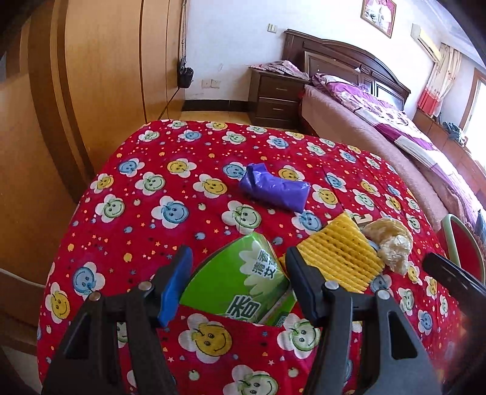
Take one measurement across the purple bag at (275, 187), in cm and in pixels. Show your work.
Real span ≈ 7.3 cm
Opposite edges: (244, 174), (306, 201)
Span in the image = √((306 − 244)² + (201 − 174)²) = 68 px
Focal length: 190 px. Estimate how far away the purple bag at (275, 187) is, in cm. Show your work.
Distance = focal length × real span ÷ span in the image = 190 × 7.3 ÷ 68 = 20.4 cm
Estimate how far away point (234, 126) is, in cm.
32.8
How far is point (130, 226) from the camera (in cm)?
16.3
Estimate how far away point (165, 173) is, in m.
0.223
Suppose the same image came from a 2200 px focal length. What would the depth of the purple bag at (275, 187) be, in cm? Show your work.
Distance = focal length × real span ÷ span in the image = 2200 × 7.3 ÷ 68 = 236.2 cm
